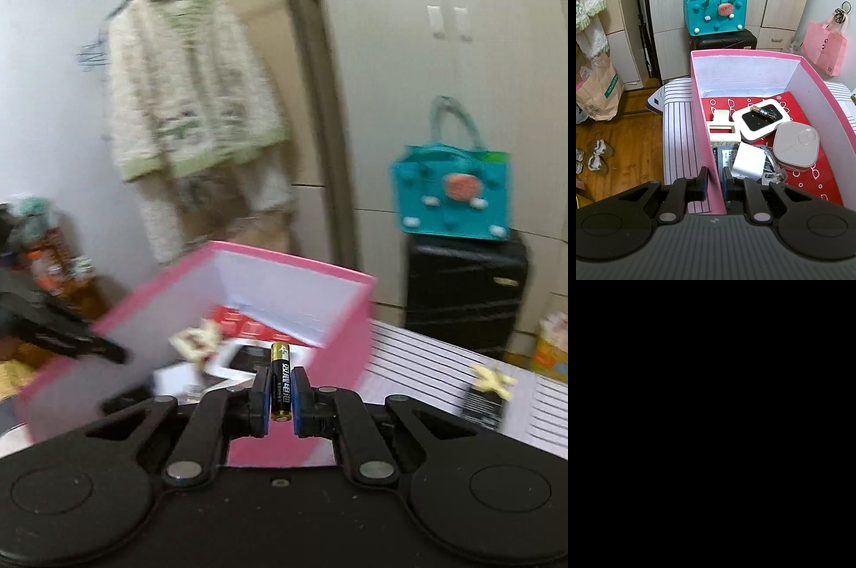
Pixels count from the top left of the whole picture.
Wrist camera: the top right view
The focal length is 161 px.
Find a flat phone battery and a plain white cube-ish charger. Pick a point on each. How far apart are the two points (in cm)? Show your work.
Flat phone battery: pixel (724, 156), depth ~ 22.9 cm
Plain white cube-ish charger: pixel (748, 161), depth ~ 20.9 cm
Gap across the image ~ 3.1 cm
Depth gap = 22.9 - 20.9 = 2.0 cm
Straight-line distance = sqrt(gap across the image**2 + depth gap**2) = sqrt(3.1**2 + 2.0**2) = 3.7 cm
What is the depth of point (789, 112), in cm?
28.1
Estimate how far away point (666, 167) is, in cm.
23.7
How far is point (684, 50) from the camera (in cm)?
90.9
